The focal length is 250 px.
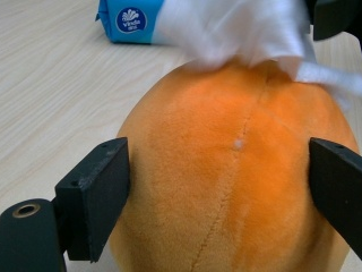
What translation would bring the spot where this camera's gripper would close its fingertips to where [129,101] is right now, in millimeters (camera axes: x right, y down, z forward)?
(-66, -41, 129)

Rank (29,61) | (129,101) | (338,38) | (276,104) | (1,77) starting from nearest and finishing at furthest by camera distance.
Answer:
(276,104) < (129,101) < (1,77) < (29,61) < (338,38)

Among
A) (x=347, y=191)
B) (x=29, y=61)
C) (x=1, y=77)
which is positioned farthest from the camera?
(x=29, y=61)

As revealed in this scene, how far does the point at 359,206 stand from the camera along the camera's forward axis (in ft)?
0.216

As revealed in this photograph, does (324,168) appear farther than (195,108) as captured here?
No

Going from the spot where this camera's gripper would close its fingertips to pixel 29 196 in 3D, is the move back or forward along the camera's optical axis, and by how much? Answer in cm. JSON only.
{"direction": "forward", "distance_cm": 6.0}

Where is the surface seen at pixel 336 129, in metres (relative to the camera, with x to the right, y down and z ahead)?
(0.063, -0.002, 0.095)

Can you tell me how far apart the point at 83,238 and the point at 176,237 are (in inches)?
1.10

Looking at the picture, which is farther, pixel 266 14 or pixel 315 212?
pixel 266 14

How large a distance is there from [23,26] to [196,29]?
12.99 inches

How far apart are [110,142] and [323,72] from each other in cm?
9.1

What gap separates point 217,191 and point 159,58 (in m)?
0.247

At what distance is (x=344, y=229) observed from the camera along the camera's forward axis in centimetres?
7.1

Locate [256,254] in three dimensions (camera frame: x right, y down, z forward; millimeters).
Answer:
(23, 36, 73)

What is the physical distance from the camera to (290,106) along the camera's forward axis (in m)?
0.094

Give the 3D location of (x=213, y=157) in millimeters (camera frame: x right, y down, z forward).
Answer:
(12, 8, 87)

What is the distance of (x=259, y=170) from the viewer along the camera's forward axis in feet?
0.290

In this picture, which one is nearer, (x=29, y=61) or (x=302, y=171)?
(x=302, y=171)

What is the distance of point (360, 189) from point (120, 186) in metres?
0.074

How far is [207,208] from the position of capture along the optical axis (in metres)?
0.077

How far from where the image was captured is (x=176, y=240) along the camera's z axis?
0.078m

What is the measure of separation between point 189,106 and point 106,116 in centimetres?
14.2

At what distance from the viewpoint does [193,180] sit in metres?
0.080

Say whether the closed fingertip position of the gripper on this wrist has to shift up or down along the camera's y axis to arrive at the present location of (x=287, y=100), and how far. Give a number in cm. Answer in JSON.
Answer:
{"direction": "up", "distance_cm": 2.3}

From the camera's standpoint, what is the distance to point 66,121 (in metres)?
0.222

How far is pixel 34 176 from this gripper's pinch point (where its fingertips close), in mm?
144

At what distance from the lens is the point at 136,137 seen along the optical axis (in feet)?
0.322
